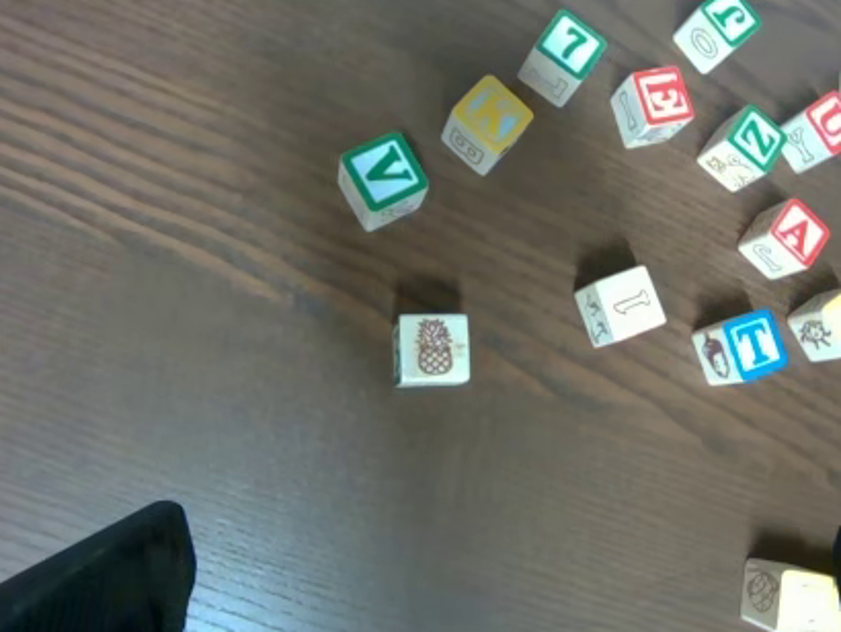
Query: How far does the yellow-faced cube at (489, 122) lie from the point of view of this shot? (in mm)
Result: The range from the camera to the yellow-faced cube at (489, 122) is 316 mm.
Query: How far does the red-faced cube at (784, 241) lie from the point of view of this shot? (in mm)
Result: The range from the camera to the red-faced cube at (784, 241) is 351 mm.
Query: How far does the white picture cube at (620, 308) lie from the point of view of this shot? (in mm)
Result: The range from the camera to the white picture cube at (620, 308) is 318 mm.
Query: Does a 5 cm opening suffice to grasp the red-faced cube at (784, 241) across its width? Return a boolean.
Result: true
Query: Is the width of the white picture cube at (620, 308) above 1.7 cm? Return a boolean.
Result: true
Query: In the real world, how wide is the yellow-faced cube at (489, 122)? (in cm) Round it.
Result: In reality, the yellow-faced cube at (489, 122) is 4 cm wide.
